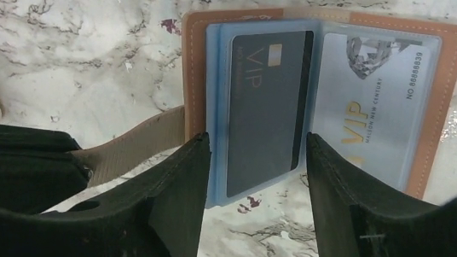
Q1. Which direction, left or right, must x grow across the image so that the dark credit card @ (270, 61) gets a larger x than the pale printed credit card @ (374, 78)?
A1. left

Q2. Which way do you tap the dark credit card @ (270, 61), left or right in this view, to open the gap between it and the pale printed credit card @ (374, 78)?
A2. left

